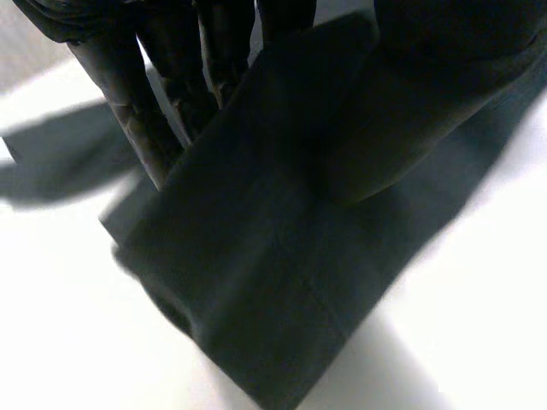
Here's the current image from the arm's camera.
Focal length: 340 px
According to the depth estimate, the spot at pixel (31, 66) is 64 centimeters from the camera.
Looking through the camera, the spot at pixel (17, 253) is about 24 centimeters away.
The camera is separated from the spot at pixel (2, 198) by 29 centimeters.
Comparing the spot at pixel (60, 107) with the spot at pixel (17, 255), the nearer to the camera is the spot at pixel (17, 255).
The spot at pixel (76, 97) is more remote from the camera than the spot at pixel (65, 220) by 20 centimeters.
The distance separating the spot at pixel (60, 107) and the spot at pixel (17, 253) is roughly 29 centimeters.
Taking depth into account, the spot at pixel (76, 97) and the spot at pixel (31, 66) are 29 centimeters apart.
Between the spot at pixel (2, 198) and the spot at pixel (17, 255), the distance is 8 centimeters.
